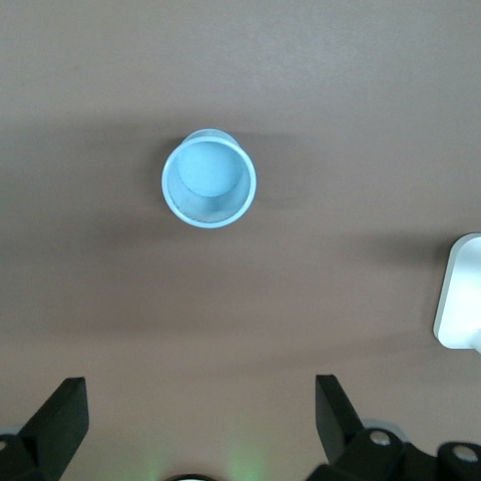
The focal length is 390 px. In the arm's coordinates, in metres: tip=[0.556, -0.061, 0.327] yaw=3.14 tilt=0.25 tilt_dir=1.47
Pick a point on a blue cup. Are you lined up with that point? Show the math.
Blue cup: pixel (207, 179)
Where the gripper would land: (220, 212)
Offset right in the picture ≈ -0.016 m
Offset up in the picture ≈ 0.019 m
Picture right, in the arm's axes = (cos(yaw), sin(yaw)) = (cos(3.14), sin(3.14)) = (-1.000, 0.002)
Picture up, in the arm's axes = (-sin(yaw), cos(yaw)) = (-0.002, -1.000)
Move = offset right * picture right + offset up * picture up = -0.016 * (-1.000, 0.002) + 0.019 * (-0.002, -1.000) = (0.016, -0.019) m
Target = tip + move = (0.556, -0.061) + (0.016, -0.019) = (0.572, -0.080) m
Distance to move = sqrt(0.016^2 + (-0.019)^2) = 0.025 m
Lined up (within 0.02 m)? 0.025 >= 0.02, so no
